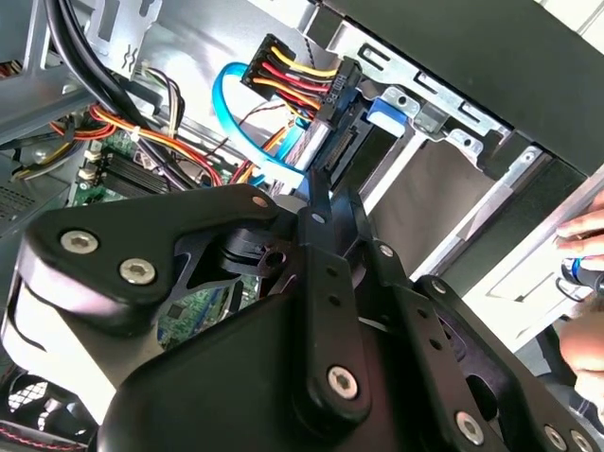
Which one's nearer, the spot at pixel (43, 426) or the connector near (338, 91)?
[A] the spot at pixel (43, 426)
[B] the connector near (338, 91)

[B] the connector near (338, 91)

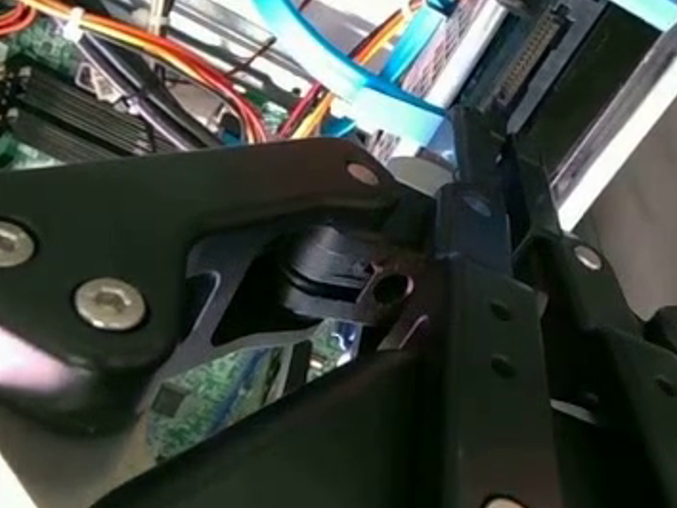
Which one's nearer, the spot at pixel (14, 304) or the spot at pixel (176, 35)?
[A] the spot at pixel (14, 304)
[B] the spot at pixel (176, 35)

[A] the spot at pixel (14, 304)

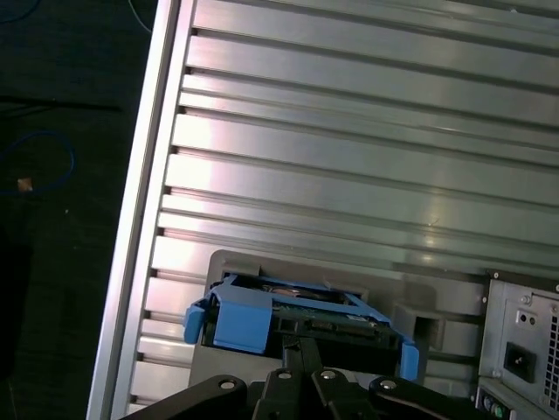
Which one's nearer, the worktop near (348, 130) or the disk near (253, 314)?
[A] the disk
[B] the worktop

[A] the disk

